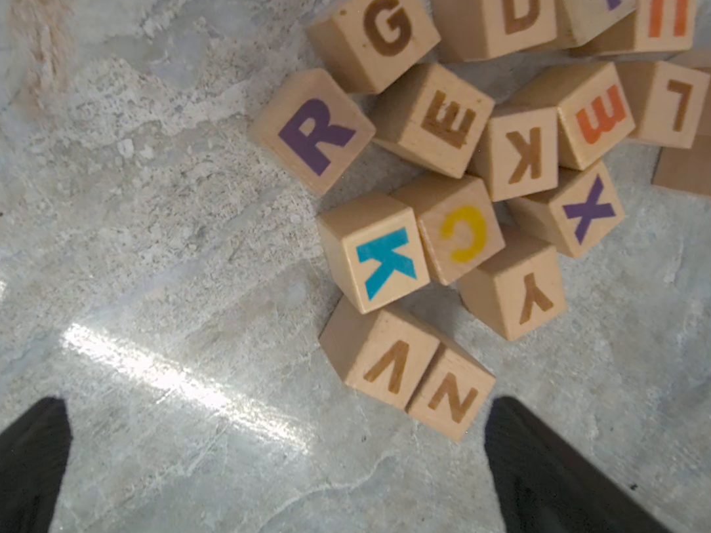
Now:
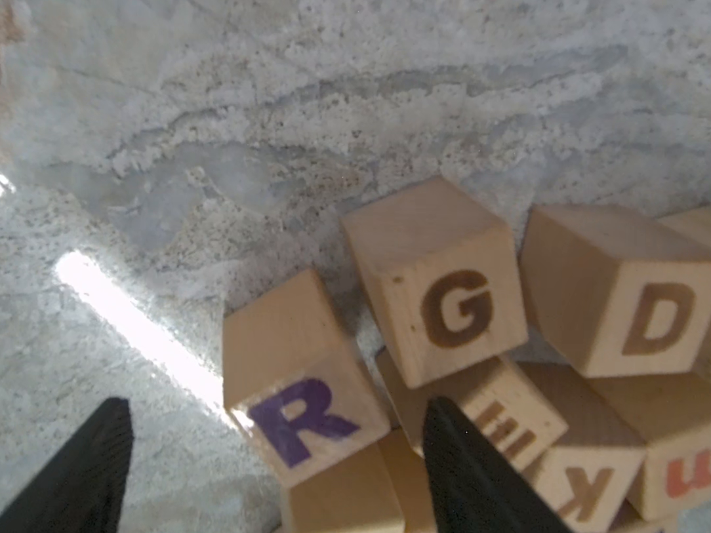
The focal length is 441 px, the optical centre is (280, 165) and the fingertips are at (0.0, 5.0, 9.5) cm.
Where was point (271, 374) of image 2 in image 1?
[288, 109]
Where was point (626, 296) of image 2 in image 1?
out of view
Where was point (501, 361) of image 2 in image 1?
[430, 62]
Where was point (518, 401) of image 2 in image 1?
[452, 87]
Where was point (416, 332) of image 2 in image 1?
[367, 48]
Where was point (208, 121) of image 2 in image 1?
out of view
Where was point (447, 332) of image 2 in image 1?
[387, 44]
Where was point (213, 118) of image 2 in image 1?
out of view
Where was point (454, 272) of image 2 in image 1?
out of view
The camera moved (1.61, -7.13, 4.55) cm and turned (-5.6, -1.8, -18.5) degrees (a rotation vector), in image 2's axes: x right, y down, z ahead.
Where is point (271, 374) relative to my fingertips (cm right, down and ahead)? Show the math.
Match in image 1: (288, 109)
Lens distortion: small
Without the rotation = (288, 109) rotated by (5.6, 1.8, 18.5) degrees = (327, 73)
Disparity in y = 73 − 374 = -301 px
Pixels from centre = 73 − 165 = -92 px
Depth = (focal length × move down − pixels from centre × move ahead) ÷ disparity = (441 × (-7.13) − (-92) × 4.55) ÷ (-301) = (-3144.33 − (-418.6)) ÷ (-301) = -2725.73 ÷ (-301) = 9.1 cm
Right of the camera ≈ -0.2 cm
Down from the camera ≈ 4.0 cm
Offset = (right, down, depth) − fingertips = (-0.2, 4.0, 9.1) − (0.0, 5.0, 9.5) = (-0.2, -1.0, -0.4) cm
Between the fingers? maybe
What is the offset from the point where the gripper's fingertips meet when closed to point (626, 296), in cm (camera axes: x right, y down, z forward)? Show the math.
Match in image 1: out of view, so can't triangulate
Depth ≈ 9.8 cm
Right of the camera ≈ 7.8 cm
Down from the camera ≈ 2.7 cm
Offset = (right, down, depth) − fingertips = (7.8, 2.7, 9.8) − (0.0, 5.0, 9.5) = (7.8, -2.3, 0.3) cm
Between the fingers? no
